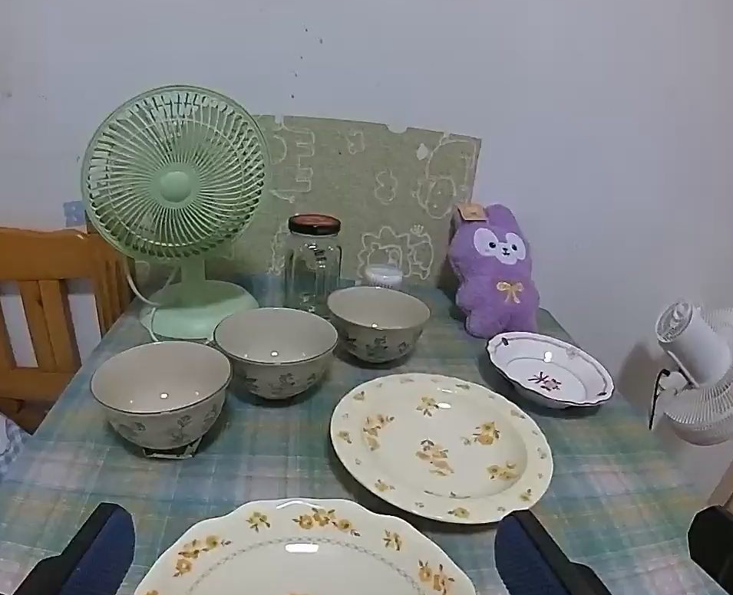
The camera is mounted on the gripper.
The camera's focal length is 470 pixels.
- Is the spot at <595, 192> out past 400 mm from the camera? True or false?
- true
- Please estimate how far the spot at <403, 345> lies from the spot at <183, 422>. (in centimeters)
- 27.4 cm
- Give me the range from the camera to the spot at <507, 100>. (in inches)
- 27.8 in
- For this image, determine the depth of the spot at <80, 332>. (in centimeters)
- 75.7 cm
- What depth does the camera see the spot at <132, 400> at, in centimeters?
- 39.0 cm
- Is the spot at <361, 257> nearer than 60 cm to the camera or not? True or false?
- false
